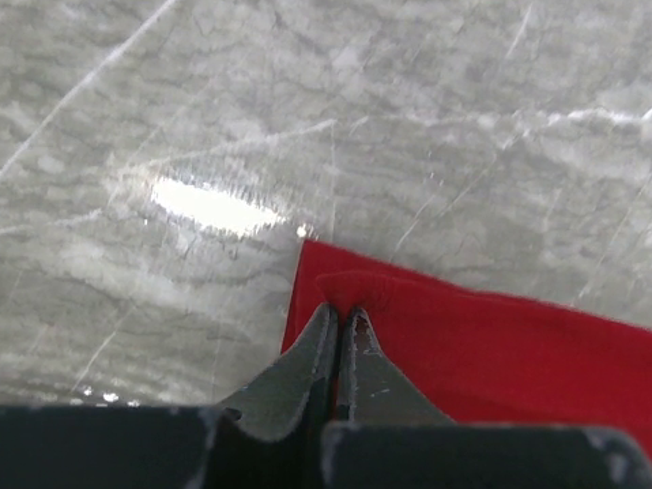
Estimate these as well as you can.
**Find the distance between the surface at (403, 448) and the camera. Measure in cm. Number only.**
3.2

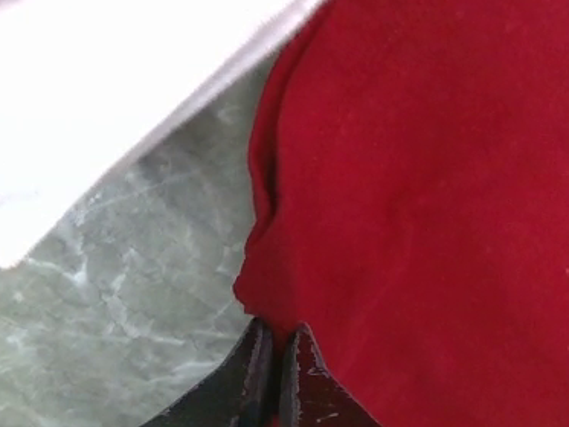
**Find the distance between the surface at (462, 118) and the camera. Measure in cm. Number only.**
20.2

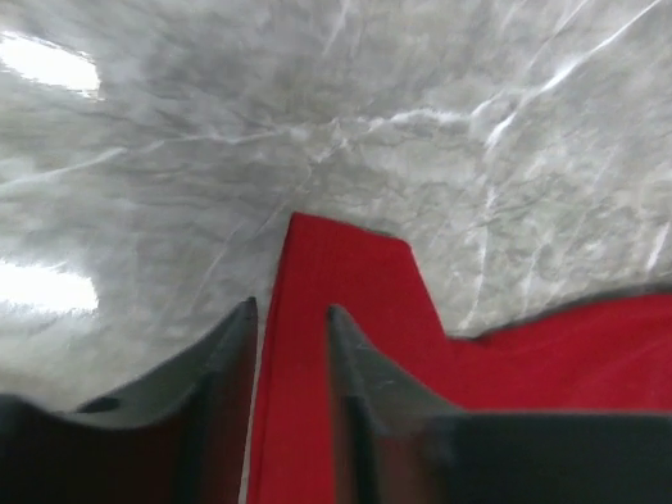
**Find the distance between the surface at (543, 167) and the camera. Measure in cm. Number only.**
26.3

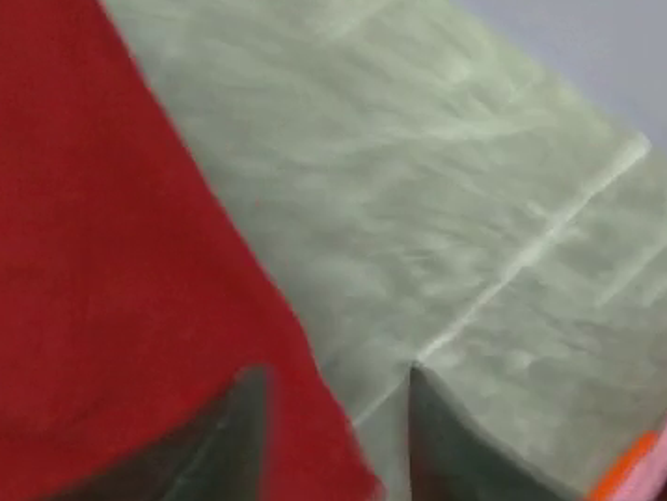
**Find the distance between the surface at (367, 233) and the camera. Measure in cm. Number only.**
35.0

